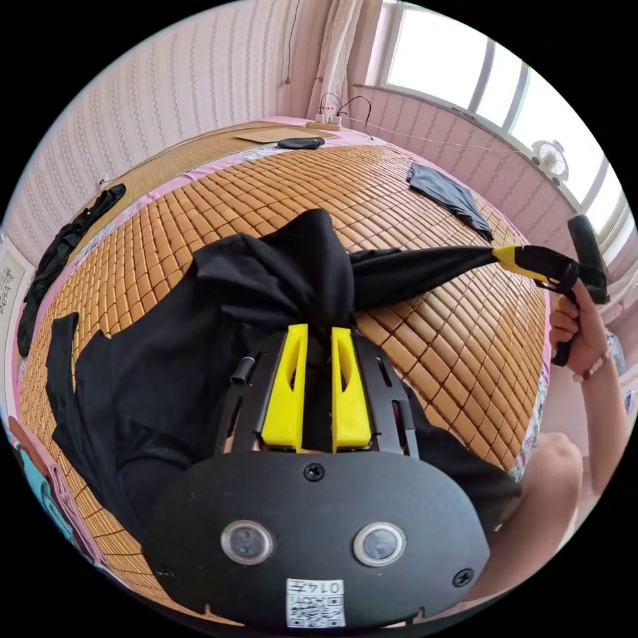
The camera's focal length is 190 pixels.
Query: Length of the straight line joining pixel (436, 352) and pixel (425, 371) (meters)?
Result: 0.028 meters.
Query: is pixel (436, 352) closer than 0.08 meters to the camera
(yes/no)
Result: No.
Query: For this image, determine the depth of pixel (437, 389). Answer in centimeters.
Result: 15.8 centimeters.
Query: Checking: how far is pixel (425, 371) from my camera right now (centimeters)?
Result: 16.5 centimeters.
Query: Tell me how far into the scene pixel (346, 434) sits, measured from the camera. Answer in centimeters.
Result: 6.2 centimeters.
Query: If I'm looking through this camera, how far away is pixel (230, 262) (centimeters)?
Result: 18.9 centimeters.
